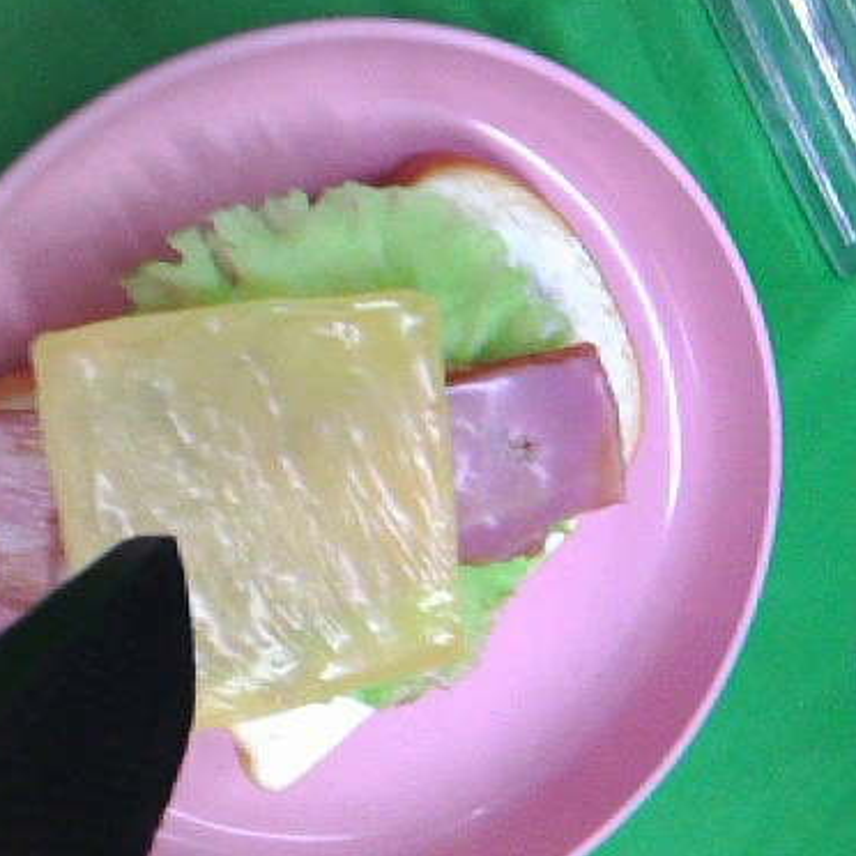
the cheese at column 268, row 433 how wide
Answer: approx. 3 inches
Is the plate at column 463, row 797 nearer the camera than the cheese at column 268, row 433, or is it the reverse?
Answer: the cheese
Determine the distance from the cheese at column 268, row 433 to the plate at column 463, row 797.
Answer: approx. 5 inches
